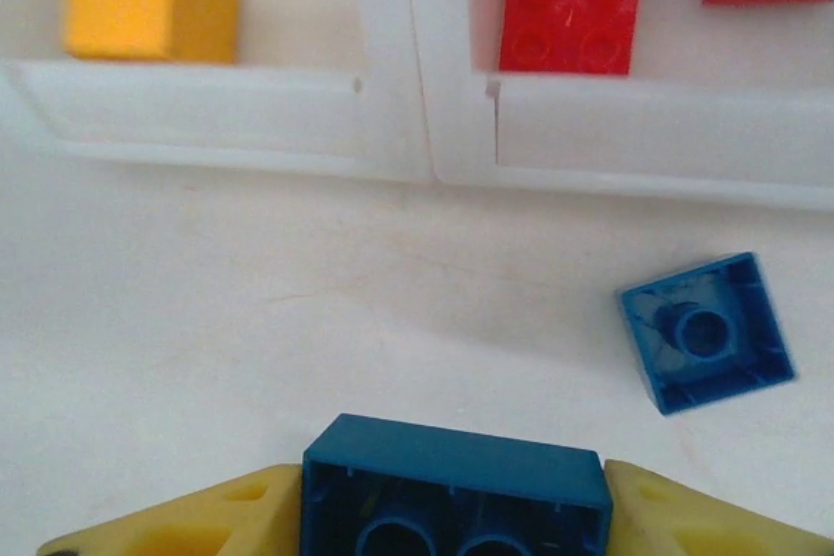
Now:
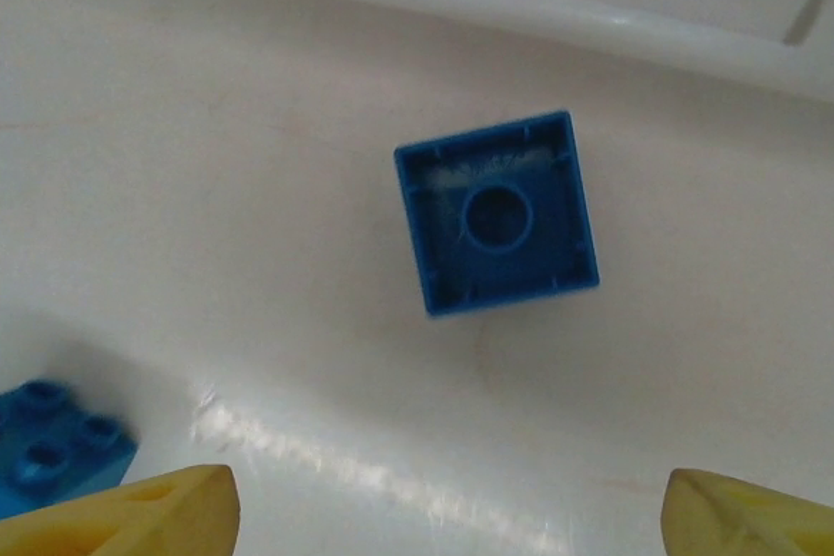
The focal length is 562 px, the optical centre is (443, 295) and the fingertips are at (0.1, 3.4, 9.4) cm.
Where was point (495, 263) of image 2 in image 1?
[705, 366]
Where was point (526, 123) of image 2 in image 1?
[721, 264]
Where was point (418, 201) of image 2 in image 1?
[639, 327]
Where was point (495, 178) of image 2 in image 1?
[698, 304]
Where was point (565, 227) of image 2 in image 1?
[748, 330]
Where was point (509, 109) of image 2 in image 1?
[683, 242]
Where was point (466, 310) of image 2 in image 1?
[693, 407]
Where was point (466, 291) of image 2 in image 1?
[689, 392]
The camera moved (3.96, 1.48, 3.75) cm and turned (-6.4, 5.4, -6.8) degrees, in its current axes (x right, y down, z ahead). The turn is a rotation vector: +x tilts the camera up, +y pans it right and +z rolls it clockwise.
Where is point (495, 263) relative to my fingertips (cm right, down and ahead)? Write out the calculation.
In image 1: (705, 366)
Lens distortion: small
Without the rotation = (705, 366) rotated by (6.4, -5.4, 6.8) degrees = (635, 327)
Disparity in x = 635 − 495 = 140 px
Pixels from centre = 635 − 443 = 192 px
Depth = (focal length × move right − pixels from centre × move ahead) / disparity = (562 × 3.96 − 192 × 3.75) / 140 = (2225.52 − 720) / 140 = 1505.52 / 140 = 10.8 cm
Right of the camera = (x − centre x) × depth / focal length = (495 − 443) × 10.8 / 562 = 1.0 cm
Down from the camera = (y − centre y) × depth / focal length = (263 − 295) × 10.8 / 562 = -0.6 cm
From the fingertips = (right, down, depth) − fingertips = (1.0, -0.6, 10.8) − (0.1, 3.4, 9.4) = (0.9, -4.0, 1.4) cm
If I closed now, would that point be between the fingertips? no
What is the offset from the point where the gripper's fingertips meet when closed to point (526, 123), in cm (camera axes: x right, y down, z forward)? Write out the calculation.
In image 1: (721, 264)
Lens distortion: small
Without the rotation = (721, 264) rotated by (6.4, -5.4, 6.8) degrees = (665, 232)
Disparity in x = 665 − 526 = 139 px
Pixels from centre = 665 − 443 = 222 px
Depth = (focal length × move right − pixels from centre × move ahead) / disparity = (562 × 3.96 − 222 × 3.75) / 139 = (2225.52 − 832.5) / 139 = 1393.02 / 139 = 10.0 cm
Right of the camera = (x − centre x) × depth / focal length = (526 − 443) × 10.0 / 562 = 1.5 cm
Down from the camera = (y − centre y) × depth / focal length = (123 − 295) × 10.0 / 562 = -3.1 cm
From the fingertips = (right, down, depth) − fingertips = (1.5, -3.1, 10.0) − (0.1, 3.4, 9.4) = (1.4, -6.5, 0.6) cm
If I closed now, would that point be between the fingertips? no
